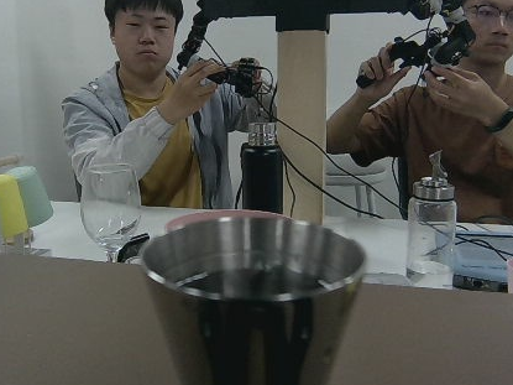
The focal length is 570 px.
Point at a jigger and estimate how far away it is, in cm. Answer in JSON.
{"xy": [270, 326], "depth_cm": 13.0}
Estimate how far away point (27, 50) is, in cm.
264.8
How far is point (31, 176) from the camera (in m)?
0.898
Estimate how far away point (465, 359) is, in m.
0.412
